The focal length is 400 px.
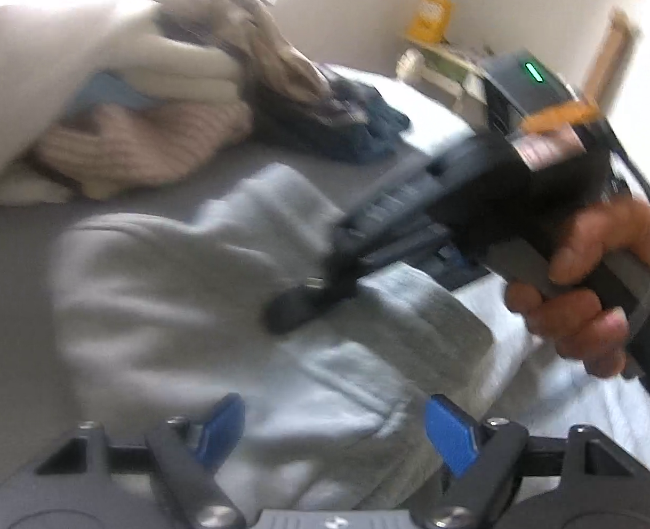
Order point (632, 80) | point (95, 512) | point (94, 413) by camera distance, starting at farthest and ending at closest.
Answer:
point (632, 80) → point (94, 413) → point (95, 512)

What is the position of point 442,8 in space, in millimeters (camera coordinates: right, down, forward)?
(574, -1318, 1661)

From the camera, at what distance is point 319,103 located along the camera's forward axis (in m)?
0.493

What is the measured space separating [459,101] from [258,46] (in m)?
1.572

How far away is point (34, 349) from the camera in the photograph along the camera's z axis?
18.9cm

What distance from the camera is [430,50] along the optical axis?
176.5 cm

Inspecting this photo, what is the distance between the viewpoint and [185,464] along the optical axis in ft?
0.246

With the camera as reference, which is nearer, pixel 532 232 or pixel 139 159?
pixel 532 232

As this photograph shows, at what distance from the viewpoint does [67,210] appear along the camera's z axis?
0.949 feet

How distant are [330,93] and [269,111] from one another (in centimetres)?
8.6

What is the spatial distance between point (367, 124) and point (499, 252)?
0.427 metres

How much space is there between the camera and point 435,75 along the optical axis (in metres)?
1.782

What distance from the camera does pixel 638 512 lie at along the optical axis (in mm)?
45

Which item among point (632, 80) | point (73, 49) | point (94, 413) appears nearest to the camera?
point (94, 413)

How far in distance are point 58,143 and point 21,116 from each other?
0.046 meters

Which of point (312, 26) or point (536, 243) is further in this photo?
point (312, 26)

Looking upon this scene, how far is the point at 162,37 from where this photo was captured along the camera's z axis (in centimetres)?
33.6

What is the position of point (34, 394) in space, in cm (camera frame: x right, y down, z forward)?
(-16.2, 6.5, 16.9)

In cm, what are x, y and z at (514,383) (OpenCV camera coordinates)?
(16.5, 9.9, 30.7)

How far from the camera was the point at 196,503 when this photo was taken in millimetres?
61

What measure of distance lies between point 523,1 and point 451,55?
2.470ft

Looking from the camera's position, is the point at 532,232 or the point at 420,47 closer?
the point at 532,232

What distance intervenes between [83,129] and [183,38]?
0.511 feet
